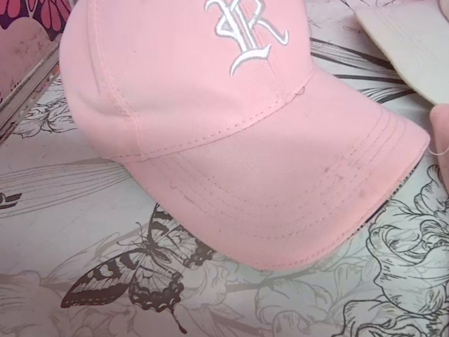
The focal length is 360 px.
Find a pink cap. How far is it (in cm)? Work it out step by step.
Location: (261, 150)
Edge pixels: (141, 185), (307, 20)
Size in the image = √((307 − 141)² + (185 − 20)²) = 234 px
Actual size ≈ 13.9 cm
Distance from the camera = focal length × actual size / size in the image = 360 × 13.9 / 234 = 21.4 cm
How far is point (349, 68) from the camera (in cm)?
30.7
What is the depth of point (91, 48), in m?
0.187
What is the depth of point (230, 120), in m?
0.195
